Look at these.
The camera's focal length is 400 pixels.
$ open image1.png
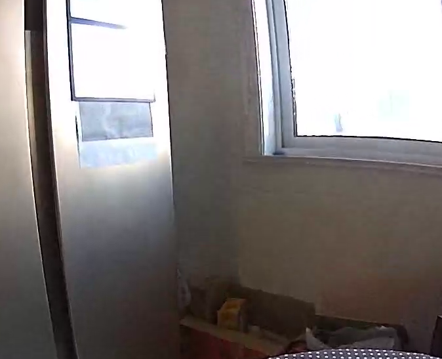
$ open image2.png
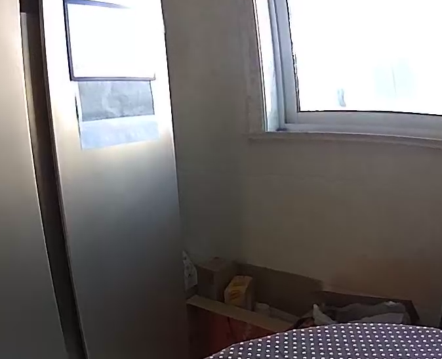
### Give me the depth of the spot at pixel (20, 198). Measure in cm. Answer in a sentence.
It's 83 cm away.

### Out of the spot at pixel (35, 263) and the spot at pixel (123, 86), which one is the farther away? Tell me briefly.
Farther: the spot at pixel (123, 86)

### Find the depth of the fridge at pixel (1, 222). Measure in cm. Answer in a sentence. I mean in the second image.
The camera is 79 cm from the fridge at pixel (1, 222).

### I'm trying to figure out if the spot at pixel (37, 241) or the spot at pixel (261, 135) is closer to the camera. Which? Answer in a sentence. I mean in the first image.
The spot at pixel (37, 241) is closer.

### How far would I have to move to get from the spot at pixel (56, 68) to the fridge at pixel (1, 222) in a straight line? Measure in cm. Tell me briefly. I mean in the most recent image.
approx 39 cm

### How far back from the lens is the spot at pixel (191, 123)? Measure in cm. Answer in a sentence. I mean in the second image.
The camera is 166 cm from the spot at pixel (191, 123).

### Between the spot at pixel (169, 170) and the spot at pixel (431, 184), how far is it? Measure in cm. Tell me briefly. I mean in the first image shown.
Roughly 82 cm.

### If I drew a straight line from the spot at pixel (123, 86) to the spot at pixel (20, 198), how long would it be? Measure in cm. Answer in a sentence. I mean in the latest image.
The distance is about 42 cm.

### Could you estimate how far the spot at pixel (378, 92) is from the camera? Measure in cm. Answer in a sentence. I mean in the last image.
The camera is 135 cm from the spot at pixel (378, 92).

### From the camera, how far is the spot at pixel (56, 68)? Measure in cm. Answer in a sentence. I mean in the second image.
I'd say 90 cm.

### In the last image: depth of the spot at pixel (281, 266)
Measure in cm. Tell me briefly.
Maybe 150 cm.

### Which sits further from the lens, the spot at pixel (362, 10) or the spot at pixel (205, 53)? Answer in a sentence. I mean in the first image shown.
The spot at pixel (205, 53) is farther.

